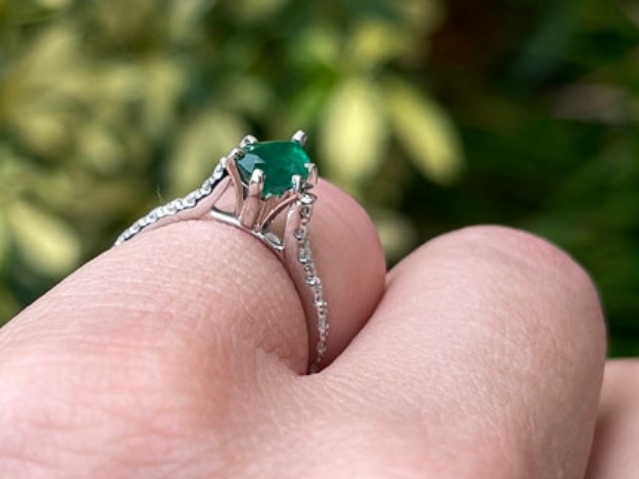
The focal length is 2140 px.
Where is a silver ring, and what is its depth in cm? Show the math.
Location: (263, 212)
Edges: (220, 159), (326, 347)
Apparent span = √((326 − 220)² + (347 − 159)²) = 216 px
Real span ≈ 1.6 cm
Distance = focal length × real span ÷ apparent span = 2140 × 1.6 ÷ 216 = 15.9 cm
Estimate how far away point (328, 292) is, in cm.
16.1
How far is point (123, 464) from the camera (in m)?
0.137
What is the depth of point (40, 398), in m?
0.140
